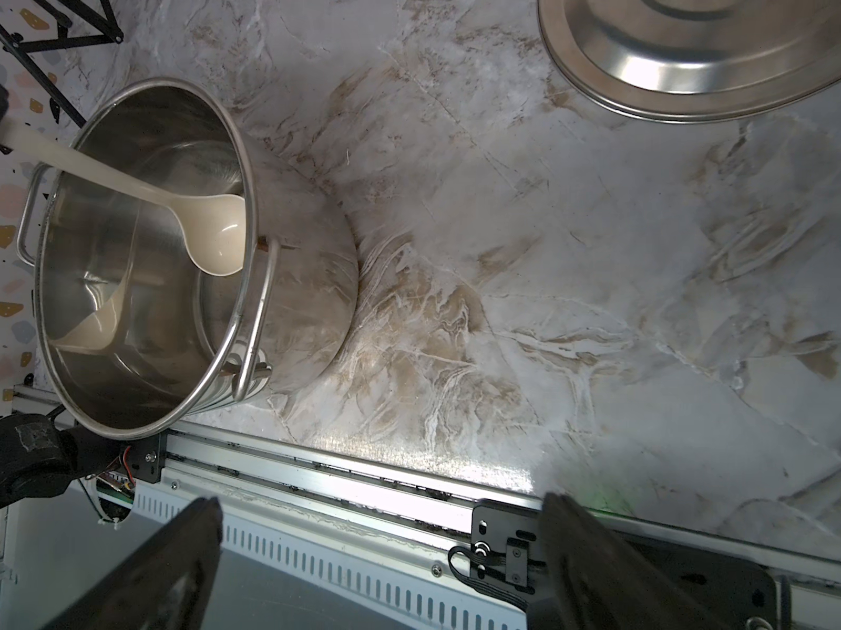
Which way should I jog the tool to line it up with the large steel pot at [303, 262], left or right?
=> left
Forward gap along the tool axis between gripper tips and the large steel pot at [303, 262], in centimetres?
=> Estimated 19.6 centimetres.
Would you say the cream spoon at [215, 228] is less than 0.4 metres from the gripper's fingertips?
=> yes
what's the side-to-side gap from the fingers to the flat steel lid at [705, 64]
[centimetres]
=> 23.9 centimetres to the right, more or less.
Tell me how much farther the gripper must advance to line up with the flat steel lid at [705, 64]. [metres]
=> Still 0.254 metres.
